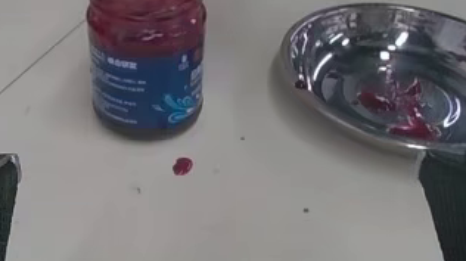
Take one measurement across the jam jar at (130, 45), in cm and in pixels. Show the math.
Physical size ≈ 5.3 cm
Endpoints: (90, 45), (202, 45)
Apparent size = 202 − 90 = 112 px
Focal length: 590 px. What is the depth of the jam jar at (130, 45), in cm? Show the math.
Distance = focal length × physical size / apparent size = 590 × 5.3 / 112 = 27.9 cm
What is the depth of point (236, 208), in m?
0.265
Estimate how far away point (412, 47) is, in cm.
35.4
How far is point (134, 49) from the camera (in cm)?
26.5
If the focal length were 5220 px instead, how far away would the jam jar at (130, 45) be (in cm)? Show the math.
Distance = focal length × physical size / apparent size = 5220 × 5.3 / 112 = 247.0 cm
